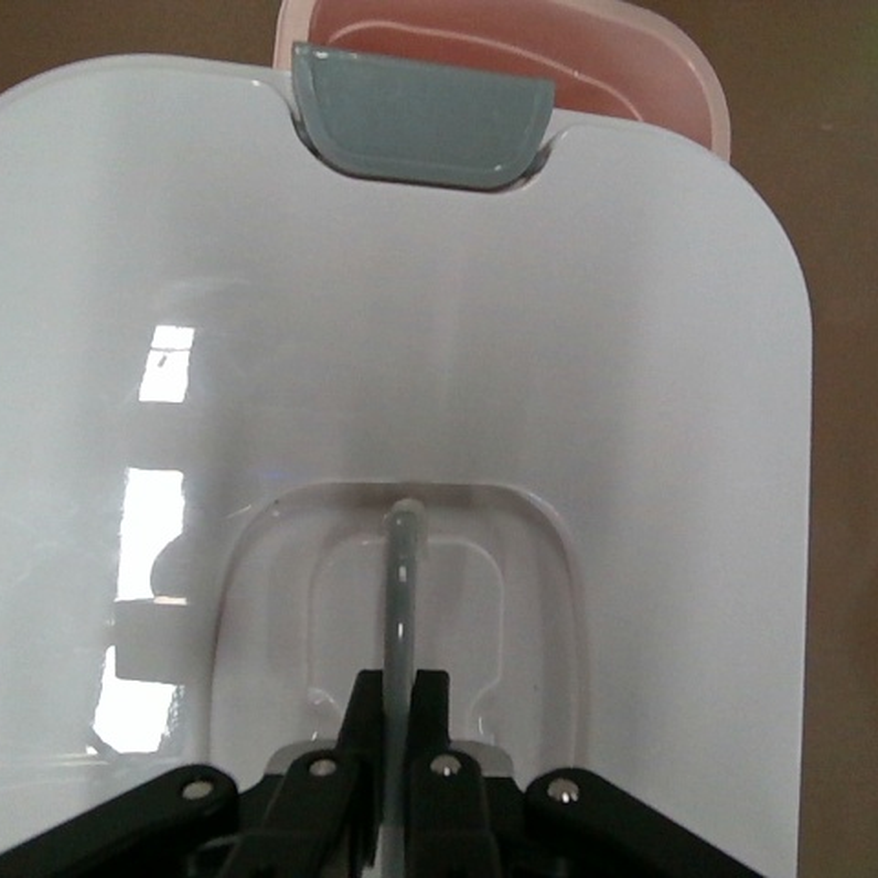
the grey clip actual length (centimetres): 6
